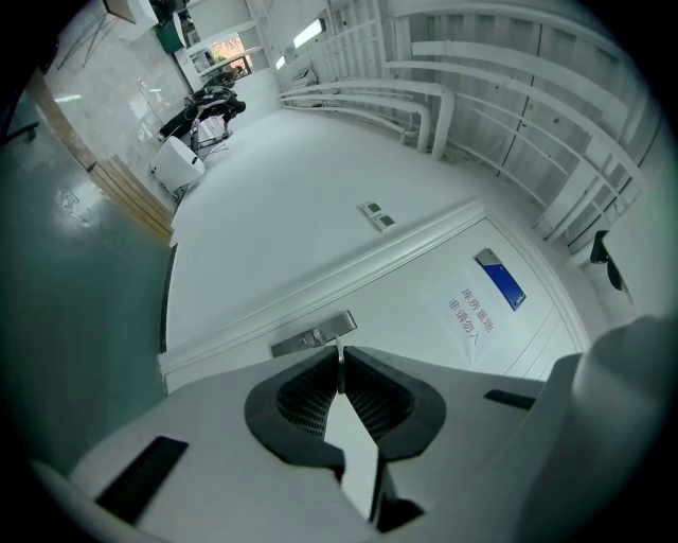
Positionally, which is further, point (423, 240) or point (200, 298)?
point (200, 298)

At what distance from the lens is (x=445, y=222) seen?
65.4cm

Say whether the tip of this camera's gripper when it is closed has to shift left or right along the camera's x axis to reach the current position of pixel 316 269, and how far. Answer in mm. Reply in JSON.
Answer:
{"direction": "left", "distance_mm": 98}

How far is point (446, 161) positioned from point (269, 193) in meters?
1.333

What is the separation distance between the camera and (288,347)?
538 mm

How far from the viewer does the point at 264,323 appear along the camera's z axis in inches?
23.10

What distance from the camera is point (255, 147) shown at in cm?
175.9

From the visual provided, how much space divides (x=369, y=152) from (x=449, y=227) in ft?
3.013

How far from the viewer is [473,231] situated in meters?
0.634

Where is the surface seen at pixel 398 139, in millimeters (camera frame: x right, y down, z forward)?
(562, -1207, 1183)

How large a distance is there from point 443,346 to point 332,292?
441 millimetres

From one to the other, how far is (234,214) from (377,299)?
3.650ft

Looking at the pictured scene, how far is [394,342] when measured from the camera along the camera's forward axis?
0.496 meters

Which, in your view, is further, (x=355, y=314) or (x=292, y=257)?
(x=292, y=257)

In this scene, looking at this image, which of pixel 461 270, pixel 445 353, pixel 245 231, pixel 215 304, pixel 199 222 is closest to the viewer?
pixel 445 353

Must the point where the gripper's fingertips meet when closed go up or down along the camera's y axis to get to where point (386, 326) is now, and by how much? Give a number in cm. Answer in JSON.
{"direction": "down", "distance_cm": 14.0}

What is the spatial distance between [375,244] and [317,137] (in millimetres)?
1629

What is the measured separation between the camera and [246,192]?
113.6 cm

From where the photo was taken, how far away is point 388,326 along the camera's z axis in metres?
0.525

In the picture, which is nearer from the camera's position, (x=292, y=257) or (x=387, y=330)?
(x=387, y=330)

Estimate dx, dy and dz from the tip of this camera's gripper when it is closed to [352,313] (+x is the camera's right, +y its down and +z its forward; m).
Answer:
(0.044, 0.103, 0.457)

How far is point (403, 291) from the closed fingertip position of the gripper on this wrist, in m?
0.519

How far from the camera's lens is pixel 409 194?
2.607 feet

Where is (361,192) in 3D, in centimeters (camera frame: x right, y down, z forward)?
(13.7, -44.6, 85.9)

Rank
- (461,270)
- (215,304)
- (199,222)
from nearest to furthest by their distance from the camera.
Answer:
(461,270) → (215,304) → (199,222)

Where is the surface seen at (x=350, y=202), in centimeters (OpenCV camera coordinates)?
(6.8, -37.5, 83.7)

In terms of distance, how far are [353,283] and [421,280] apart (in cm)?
26.3
